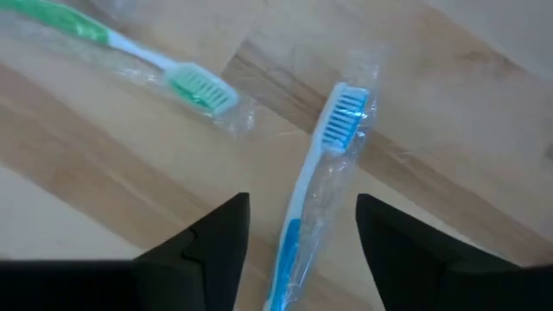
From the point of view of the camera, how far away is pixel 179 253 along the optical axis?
0.06 m

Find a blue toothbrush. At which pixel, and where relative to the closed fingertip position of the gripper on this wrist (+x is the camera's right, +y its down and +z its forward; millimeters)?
(333, 148), offset (15, -22, 18)

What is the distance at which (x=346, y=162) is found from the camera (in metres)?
0.13

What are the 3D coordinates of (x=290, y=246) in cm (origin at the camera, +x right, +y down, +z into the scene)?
(0.7, 4.2, 13.0)

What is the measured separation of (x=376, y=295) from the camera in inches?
5.23

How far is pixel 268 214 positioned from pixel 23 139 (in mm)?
118

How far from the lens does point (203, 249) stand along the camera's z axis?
0.207ft

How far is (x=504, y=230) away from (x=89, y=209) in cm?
19.8

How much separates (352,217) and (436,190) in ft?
0.14

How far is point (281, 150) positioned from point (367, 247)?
0.189 ft

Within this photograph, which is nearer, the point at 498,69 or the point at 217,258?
the point at 217,258

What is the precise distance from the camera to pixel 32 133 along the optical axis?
12.8 cm

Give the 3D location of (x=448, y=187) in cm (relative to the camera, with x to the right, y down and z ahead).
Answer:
(8.3, 1.5, 13.4)

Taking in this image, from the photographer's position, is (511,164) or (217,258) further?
(511,164)

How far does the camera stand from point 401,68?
0.437 ft

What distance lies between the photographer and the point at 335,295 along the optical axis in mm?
132

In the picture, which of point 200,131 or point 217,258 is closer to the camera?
point 217,258

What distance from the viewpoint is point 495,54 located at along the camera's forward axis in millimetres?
134
